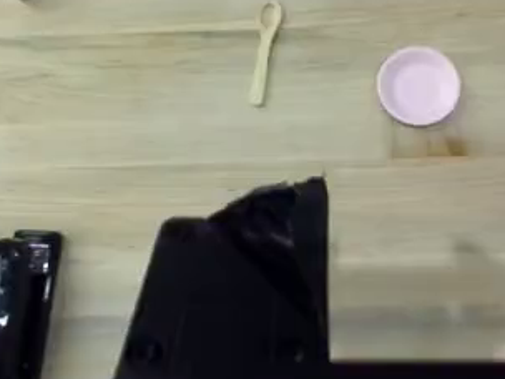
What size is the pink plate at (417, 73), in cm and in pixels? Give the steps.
Real span ≈ 7.8 cm
Edges: (377, 86), (459, 86)
Apparent span = 459 - 377 = 82 px
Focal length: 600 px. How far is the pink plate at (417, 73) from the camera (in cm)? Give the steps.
Depth = focal length × real span / apparent span = 600 × 7.8 / 82 = 57.1 cm
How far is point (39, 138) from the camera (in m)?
0.587
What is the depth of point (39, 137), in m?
0.587
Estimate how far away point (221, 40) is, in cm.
60.8
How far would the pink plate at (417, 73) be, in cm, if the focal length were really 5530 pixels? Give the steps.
Depth = focal length × real span / apparent span = 5530 × 7.8 / 82 = 526.0 cm
